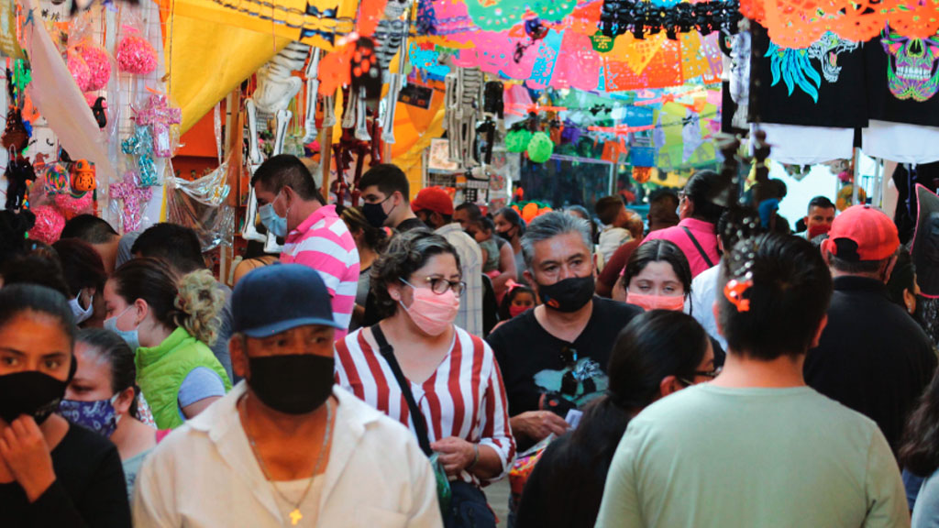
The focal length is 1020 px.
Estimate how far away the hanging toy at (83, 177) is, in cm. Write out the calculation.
Endpoints: (82, 159), (82, 194)
Physical size: about 19.6 cm
Size in pixels = 194 - 159 = 35 px
Distance = focal length * physical size / size in pixels = 1020 * 19.6 / 35 = 571.2 cm
